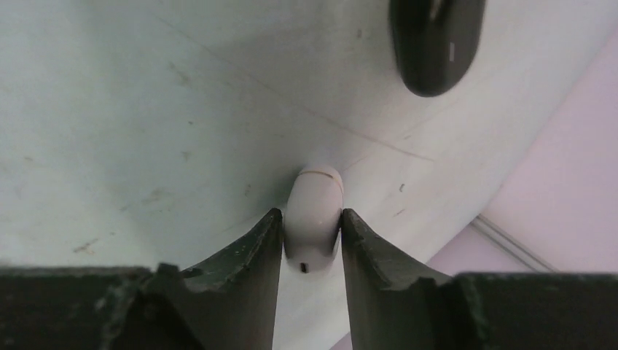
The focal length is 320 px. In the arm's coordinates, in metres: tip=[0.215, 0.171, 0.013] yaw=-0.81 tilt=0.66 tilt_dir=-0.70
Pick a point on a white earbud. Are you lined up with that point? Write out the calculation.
White earbud: pixel (314, 207)
Spot straight below the gripper: (293, 195)
Gap right in the image ≈ -0.005 m, after correcting for the viewing angle (in raw pixels, the point is right of the landing spot)
Gap up in the image ≈ 0.019 m, after correcting for the viewing angle (in raw pixels, the point is below the landing spot)
Image right, in the arm's axes = (cos(yaw), sin(yaw)) = (cos(-0.81), sin(-0.81)) = (0.689, -0.724)
Image up, in the arm's axes = (-sin(yaw), cos(yaw)) = (0.724, 0.689)
Move = gap right × image right + gap up × image up = -0.005 × (0.689, -0.724) + 0.019 × (0.724, 0.689) = (0.010, 0.017) m
Goal = tip + move = (0.215, 0.171) + (0.010, 0.017) = (0.225, 0.188) m
Distance to move = √(0.010² + 0.017²) = 0.01972 m
Lined up (within 0.02 m)? 0.01972 < 0.02, so yes
